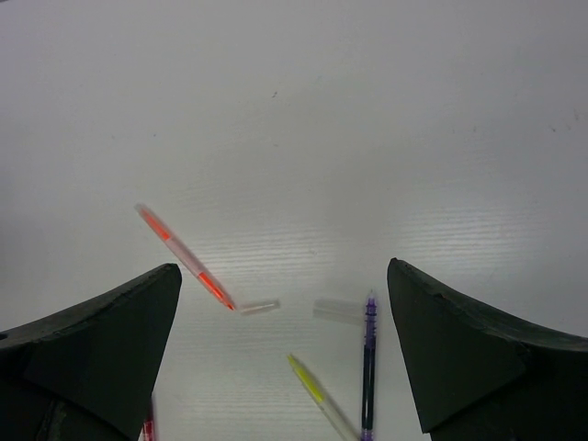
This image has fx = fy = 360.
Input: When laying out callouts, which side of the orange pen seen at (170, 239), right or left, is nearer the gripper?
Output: right
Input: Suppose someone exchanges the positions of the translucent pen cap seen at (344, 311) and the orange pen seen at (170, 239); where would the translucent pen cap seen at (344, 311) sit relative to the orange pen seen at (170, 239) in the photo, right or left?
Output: left
